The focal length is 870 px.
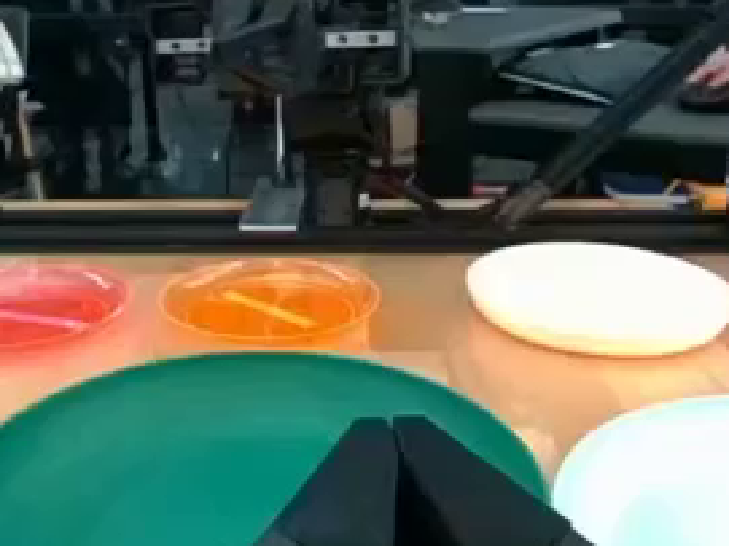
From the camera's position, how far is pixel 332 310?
63.8 cm

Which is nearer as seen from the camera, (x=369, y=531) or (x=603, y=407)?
(x=369, y=531)

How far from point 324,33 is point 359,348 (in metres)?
0.21

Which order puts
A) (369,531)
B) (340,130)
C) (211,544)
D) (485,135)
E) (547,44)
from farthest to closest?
(547,44)
(485,135)
(340,130)
(211,544)
(369,531)

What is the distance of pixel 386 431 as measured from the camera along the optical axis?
0.10 meters

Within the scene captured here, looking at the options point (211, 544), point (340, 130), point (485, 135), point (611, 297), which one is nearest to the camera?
point (211, 544)

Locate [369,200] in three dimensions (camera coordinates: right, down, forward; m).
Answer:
(0.003, -0.065, 0.785)

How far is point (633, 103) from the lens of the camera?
2.427ft

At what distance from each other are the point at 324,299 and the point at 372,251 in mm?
121

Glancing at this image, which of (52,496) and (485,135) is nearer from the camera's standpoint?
(52,496)

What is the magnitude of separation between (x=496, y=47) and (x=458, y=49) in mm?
59

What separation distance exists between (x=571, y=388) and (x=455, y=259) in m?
0.24

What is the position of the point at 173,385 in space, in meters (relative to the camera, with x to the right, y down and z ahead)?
(-0.102, 0.060, 0.455)

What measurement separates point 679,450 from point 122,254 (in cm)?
49.1

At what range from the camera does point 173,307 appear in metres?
0.64

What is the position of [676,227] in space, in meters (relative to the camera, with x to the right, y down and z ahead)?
(0.276, -0.040, 0.795)

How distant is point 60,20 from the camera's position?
293.9cm

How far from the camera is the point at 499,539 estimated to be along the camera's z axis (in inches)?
2.86

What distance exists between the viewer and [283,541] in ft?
0.23

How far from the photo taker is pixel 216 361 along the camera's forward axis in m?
0.47

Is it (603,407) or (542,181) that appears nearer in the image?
(603,407)

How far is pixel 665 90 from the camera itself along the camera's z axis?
0.74 meters

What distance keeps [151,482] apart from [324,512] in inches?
13.89
